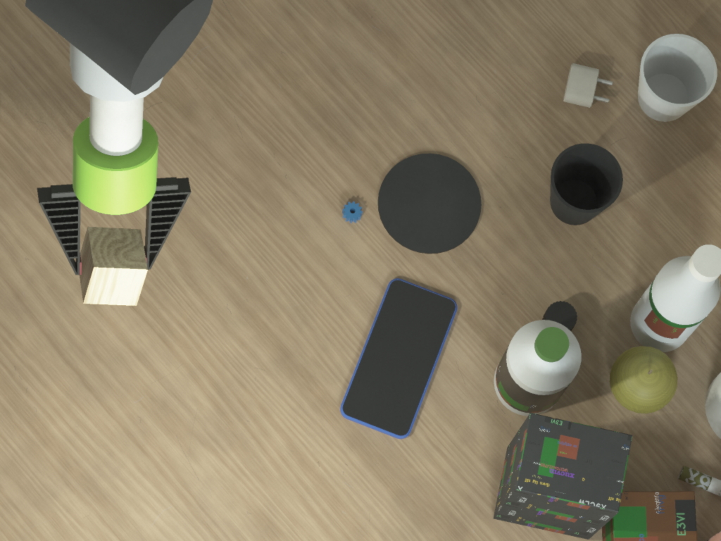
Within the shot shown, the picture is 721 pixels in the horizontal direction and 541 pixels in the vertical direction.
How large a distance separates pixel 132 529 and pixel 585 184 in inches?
22.10

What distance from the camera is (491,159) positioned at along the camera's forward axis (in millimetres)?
2256

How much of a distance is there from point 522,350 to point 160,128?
44.3 cm

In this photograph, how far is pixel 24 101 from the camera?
224.3 centimetres

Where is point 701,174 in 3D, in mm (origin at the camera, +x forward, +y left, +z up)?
(2265, -342, 96)

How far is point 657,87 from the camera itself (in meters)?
2.282

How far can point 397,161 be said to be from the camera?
7.381 ft

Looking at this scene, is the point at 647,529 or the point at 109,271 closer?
the point at 109,271

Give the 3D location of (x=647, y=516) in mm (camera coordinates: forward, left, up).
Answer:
(2107, -267, -229)

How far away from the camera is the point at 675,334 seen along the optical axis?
2.141 m

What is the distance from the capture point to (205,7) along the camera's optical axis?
5.712 feet

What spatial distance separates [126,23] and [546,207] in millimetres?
674

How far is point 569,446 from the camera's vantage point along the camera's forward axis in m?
2.011

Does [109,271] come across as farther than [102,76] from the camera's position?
Yes

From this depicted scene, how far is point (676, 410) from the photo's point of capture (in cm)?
220.1

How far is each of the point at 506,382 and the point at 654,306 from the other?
155 mm

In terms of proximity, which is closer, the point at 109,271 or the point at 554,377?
the point at 109,271
